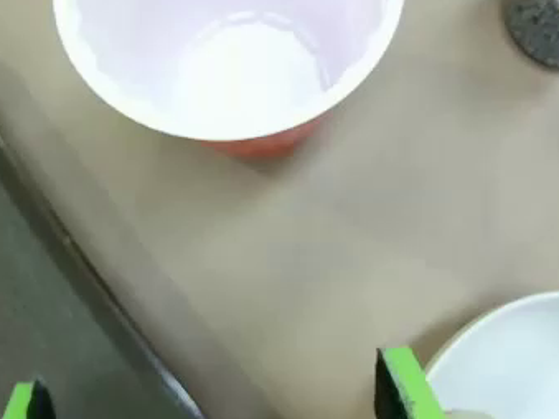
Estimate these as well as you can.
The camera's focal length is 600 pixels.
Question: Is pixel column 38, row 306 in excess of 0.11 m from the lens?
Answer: yes

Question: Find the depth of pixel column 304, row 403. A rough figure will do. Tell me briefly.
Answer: Estimated at 0.23 m.

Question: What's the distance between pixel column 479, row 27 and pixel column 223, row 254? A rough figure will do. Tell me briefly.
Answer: That's roughly 0.15 m.

